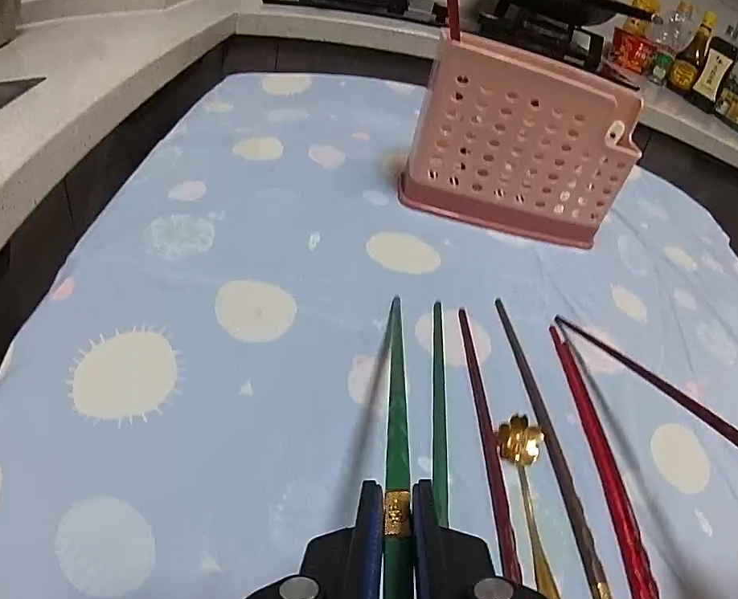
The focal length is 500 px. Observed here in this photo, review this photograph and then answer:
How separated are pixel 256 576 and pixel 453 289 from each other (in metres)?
0.22

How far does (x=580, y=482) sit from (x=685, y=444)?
100 mm

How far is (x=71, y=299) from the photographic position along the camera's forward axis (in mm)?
270

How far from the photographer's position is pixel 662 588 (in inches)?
7.51

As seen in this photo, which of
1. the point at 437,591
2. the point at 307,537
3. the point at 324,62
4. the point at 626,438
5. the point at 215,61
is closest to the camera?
the point at 437,591

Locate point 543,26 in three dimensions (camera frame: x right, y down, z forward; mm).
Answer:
(377, -635, 951)

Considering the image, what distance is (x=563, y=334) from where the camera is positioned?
1.057ft

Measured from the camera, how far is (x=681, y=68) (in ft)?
3.41

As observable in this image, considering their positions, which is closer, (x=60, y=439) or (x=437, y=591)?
(x=437, y=591)

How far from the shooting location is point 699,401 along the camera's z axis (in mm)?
299

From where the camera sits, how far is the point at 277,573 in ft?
0.59

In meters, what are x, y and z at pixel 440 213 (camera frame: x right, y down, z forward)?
(0.058, -0.072, 0.404)

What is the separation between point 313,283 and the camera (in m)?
0.31

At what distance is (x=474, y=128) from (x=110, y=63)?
0.39 m

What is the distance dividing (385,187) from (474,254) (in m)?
0.10

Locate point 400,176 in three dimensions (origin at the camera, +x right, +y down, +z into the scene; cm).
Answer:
(2.8, -11.2, 43.8)

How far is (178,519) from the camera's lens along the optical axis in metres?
0.19

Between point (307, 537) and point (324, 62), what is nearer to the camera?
point (307, 537)

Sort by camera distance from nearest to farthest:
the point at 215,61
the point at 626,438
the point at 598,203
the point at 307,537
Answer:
1. the point at 307,537
2. the point at 626,438
3. the point at 598,203
4. the point at 215,61

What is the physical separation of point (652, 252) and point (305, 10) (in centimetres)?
68.6

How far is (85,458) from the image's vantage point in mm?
199

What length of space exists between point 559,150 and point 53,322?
37.5 cm

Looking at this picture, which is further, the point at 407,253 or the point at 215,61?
the point at 215,61
